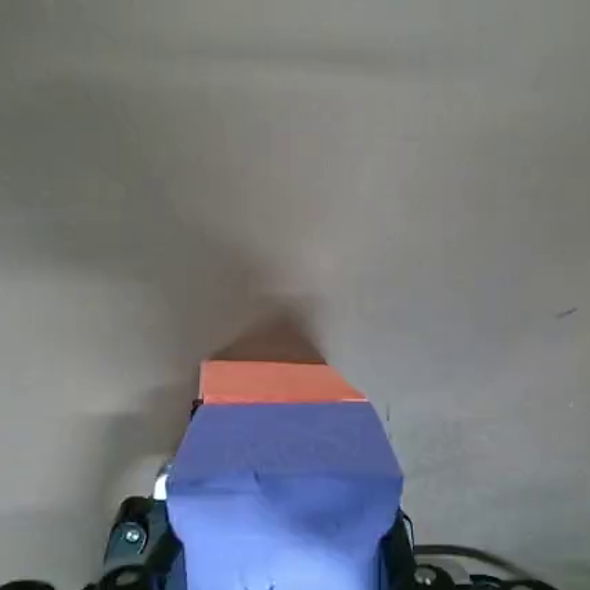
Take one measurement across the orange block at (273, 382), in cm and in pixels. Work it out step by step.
Actual span ≈ 6.2 cm
Edge pixels: (201, 382), (346, 382)
Span in the image = 346 − 201 = 145 px
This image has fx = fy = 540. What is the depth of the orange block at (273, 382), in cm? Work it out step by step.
Depth = focal length × actual span ÷ span in the image = 540 × 6.2 ÷ 145 = 23.1 cm
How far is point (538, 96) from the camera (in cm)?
24.4
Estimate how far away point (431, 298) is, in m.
0.26
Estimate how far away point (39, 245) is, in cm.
22.4
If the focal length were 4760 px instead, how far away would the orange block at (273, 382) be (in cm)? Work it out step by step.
Depth = focal length × actual span ÷ span in the image = 4760 × 6.2 ÷ 145 = 203.5 cm
